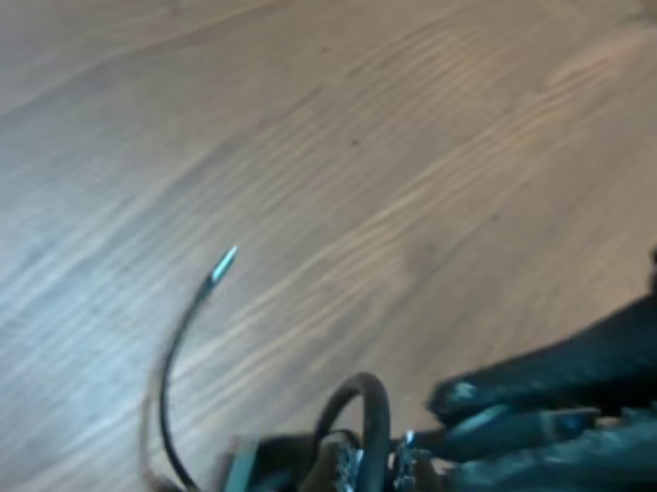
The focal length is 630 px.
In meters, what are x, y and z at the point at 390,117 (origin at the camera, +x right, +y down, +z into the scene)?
(0.060, -0.122, 0.596)

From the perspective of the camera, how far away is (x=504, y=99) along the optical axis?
65.9 cm

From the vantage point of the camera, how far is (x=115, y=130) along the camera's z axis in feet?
1.630

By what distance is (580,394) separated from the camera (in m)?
0.146

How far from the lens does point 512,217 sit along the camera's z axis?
0.618 metres

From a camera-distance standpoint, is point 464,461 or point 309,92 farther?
point 309,92

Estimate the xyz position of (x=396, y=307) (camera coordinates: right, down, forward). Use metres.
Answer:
(0.059, 0.053, 0.540)

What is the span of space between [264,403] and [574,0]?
0.614 m

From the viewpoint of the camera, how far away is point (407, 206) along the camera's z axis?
57.4 cm

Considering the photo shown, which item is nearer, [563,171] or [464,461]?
[464,461]

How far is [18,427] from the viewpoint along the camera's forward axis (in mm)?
417

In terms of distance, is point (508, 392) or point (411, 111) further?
point (411, 111)

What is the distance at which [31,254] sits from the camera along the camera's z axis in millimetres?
450

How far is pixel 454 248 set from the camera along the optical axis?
22.85 inches

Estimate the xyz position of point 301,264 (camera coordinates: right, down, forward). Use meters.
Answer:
(-0.021, 0.015, 0.520)

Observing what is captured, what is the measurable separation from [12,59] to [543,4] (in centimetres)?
56.4

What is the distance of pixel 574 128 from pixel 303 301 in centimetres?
38.7

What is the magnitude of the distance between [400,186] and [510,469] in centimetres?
45.2

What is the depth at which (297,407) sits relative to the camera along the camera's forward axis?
0.485 meters

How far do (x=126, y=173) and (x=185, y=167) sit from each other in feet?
0.142

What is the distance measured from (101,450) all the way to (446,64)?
0.472m

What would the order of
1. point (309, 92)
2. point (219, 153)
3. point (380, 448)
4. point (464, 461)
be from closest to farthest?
point (380, 448) → point (464, 461) → point (219, 153) → point (309, 92)

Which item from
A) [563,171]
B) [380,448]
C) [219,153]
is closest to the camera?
[380,448]
